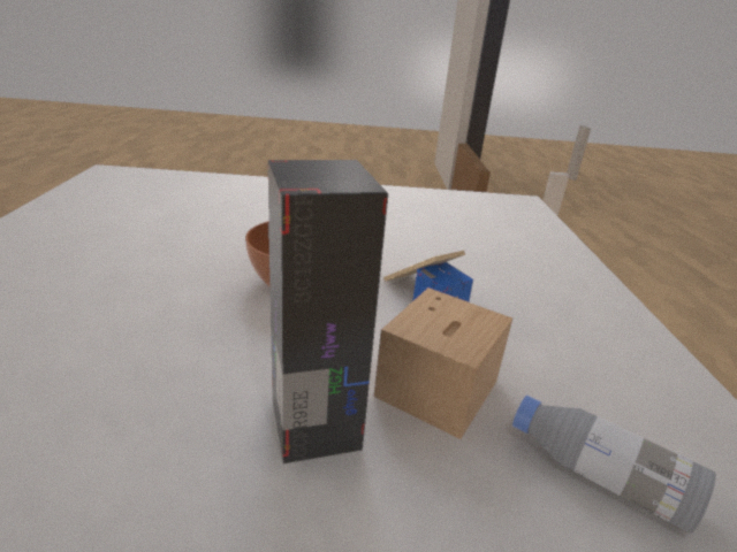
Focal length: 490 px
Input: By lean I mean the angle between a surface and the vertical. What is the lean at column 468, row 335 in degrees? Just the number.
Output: 90
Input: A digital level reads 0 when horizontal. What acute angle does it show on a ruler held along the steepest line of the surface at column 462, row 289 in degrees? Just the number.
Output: 89
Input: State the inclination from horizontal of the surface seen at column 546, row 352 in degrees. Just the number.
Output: 0
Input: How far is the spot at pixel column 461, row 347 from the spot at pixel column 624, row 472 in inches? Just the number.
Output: 5.9
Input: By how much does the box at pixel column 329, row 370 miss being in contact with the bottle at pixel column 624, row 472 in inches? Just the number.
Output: 5.1
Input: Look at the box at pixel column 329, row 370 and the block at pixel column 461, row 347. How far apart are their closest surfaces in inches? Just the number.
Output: 1.1
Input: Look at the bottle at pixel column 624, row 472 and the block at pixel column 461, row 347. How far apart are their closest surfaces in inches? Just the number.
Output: 1.4
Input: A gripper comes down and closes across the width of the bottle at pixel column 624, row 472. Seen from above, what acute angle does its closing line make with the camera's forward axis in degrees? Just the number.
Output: 37
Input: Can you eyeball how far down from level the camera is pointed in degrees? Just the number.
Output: 28
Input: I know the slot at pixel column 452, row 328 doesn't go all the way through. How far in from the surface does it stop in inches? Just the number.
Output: 0.2
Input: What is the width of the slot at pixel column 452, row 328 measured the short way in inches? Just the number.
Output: 0.4
